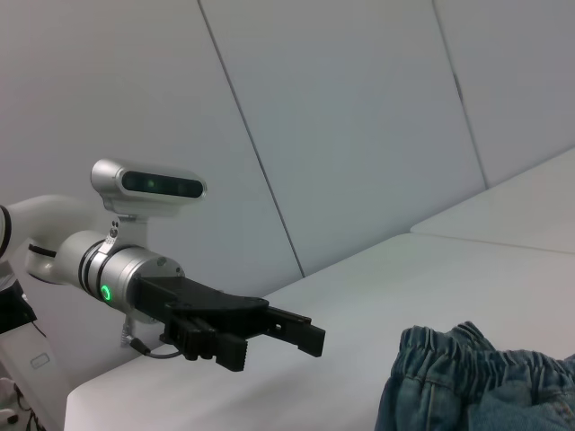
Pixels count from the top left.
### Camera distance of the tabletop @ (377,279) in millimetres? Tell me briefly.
I'd estimate 756 mm.

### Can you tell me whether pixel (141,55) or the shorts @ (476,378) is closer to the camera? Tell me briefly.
The shorts @ (476,378), it seems.

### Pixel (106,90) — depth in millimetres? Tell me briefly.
It's about 779 mm away.

